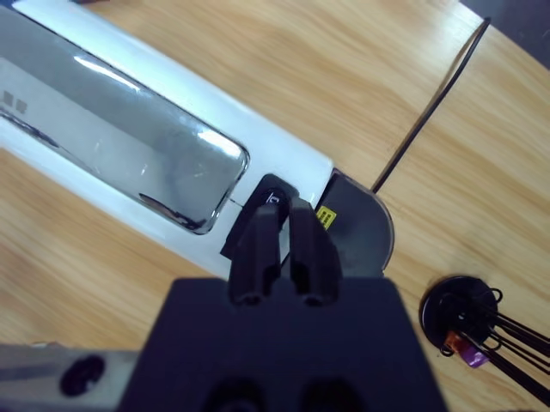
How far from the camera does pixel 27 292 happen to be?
0.347 meters

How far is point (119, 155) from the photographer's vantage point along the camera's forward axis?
0.123 metres

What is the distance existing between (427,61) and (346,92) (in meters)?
0.113

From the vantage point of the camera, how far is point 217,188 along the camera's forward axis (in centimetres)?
12.3

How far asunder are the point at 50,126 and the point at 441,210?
0.401 metres

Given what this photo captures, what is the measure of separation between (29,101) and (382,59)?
36.3 cm

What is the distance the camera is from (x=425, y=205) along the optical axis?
1.139 feet

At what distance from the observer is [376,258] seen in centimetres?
18.1

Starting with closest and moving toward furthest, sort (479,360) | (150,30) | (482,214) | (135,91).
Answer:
(135,91)
(479,360)
(150,30)
(482,214)

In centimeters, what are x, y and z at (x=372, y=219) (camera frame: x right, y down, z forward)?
(6.3, 0.1, 17.8)

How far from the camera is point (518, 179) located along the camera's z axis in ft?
1.130

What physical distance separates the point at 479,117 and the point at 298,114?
0.243m

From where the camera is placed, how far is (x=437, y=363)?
36.2 cm

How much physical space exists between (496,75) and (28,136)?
1.597ft

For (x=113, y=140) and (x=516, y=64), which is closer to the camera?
(x=113, y=140)

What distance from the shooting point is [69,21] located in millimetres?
123

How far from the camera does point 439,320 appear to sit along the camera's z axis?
0.349m

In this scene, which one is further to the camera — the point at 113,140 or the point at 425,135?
the point at 425,135

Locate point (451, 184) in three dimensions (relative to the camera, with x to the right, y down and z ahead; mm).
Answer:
(229, -45, 345)

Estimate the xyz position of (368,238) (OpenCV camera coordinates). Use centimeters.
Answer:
(6.0, 1.4, 18.0)

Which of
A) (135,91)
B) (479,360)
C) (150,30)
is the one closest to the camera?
(135,91)

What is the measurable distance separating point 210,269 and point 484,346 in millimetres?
337

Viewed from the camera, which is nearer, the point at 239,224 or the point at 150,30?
the point at 239,224
